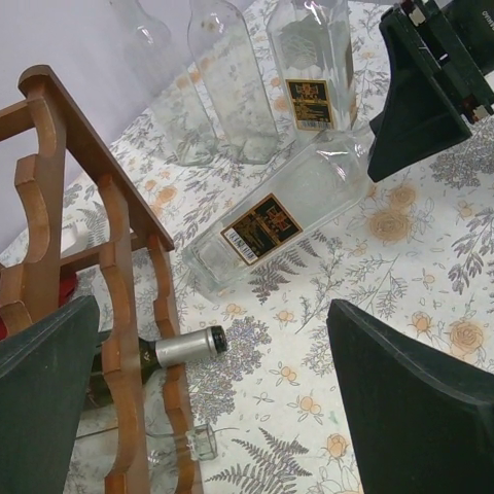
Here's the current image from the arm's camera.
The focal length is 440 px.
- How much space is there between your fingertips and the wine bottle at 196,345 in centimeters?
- About 29.7 cm.
